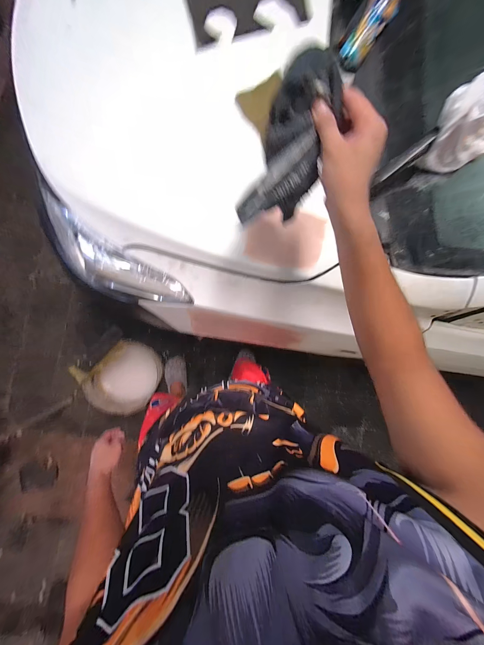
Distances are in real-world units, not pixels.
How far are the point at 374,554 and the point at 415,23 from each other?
93.8 cm

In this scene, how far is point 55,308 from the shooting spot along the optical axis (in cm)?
140.4

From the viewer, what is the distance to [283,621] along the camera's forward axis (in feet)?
0.488

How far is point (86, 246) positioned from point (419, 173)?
0.790 meters

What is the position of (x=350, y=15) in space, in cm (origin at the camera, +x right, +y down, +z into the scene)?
(24.7, -70.0, 53.1)

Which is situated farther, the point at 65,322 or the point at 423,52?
the point at 65,322

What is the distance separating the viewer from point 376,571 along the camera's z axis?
0.495ft

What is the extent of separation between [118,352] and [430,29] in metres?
1.391

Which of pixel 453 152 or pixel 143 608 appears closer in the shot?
pixel 143 608

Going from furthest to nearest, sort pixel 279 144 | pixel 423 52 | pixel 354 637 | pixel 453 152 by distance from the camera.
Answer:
pixel 423 52 > pixel 453 152 > pixel 279 144 > pixel 354 637

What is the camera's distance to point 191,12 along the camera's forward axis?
0.519 metres

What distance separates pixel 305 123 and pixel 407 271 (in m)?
0.362

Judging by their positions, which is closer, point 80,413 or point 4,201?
point 80,413

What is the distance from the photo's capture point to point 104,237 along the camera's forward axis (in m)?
0.600

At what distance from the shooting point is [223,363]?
4.581 ft

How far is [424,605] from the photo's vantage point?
0.455 feet

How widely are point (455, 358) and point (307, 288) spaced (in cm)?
97.1

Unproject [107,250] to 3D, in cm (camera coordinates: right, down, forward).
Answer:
(-34.1, -18.2, 59.1)

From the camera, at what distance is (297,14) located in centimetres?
51.1

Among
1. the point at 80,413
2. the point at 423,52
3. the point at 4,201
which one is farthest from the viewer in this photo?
the point at 4,201

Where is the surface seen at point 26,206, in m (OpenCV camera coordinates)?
(-1.505, -0.811, 1.630)

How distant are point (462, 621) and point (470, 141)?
2.132ft

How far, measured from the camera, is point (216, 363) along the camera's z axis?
139.6 cm
